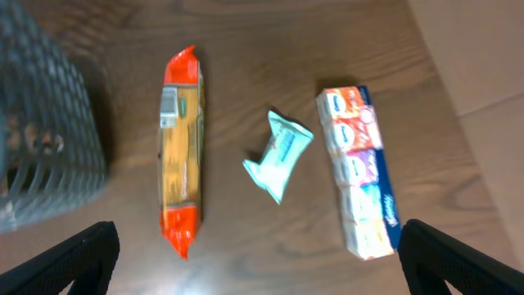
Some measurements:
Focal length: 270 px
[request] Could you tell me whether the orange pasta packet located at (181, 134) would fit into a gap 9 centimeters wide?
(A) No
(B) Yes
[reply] B
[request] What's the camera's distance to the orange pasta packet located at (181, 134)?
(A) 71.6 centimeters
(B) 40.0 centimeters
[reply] B
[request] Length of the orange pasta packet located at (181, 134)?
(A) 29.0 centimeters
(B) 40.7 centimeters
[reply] A
